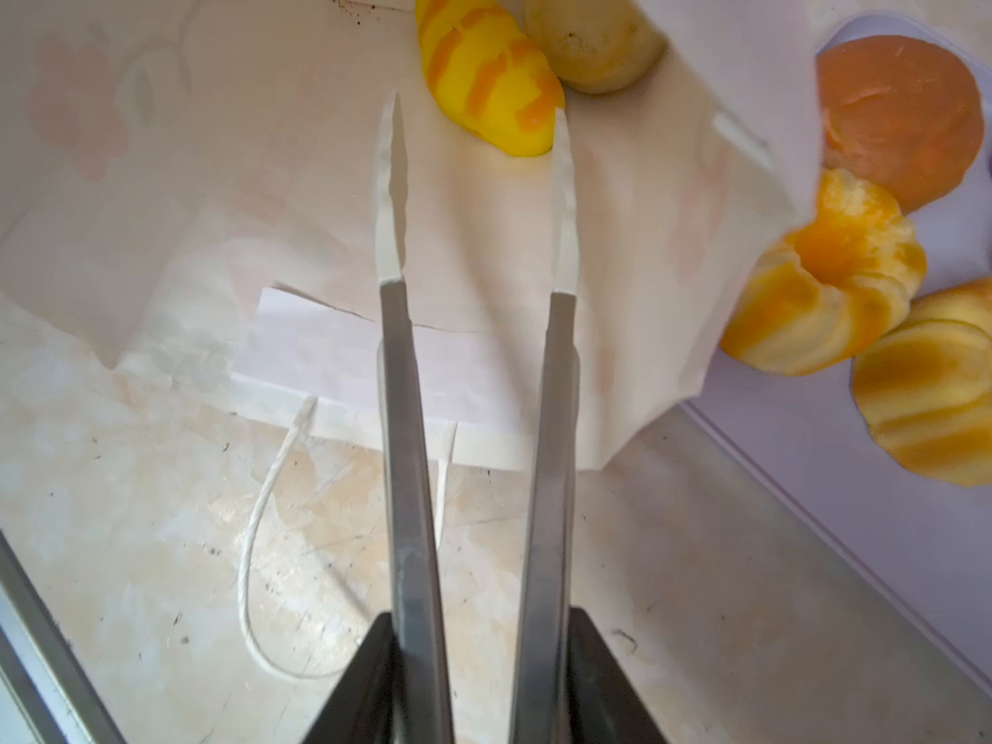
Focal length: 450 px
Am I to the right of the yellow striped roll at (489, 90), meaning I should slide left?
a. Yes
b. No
b. No

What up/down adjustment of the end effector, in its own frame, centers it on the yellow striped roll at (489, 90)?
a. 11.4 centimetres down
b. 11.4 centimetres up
b. 11.4 centimetres up

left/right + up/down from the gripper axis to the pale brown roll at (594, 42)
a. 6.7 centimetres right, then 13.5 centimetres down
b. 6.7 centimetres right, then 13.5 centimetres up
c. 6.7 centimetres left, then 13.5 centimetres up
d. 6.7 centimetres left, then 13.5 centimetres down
b. 6.7 centimetres right, then 13.5 centimetres up

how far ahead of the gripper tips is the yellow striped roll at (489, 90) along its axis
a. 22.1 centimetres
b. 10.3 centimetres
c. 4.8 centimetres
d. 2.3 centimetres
a. 22.1 centimetres

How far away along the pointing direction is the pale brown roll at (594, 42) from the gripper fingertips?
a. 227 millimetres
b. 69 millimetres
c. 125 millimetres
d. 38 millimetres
a. 227 millimetres

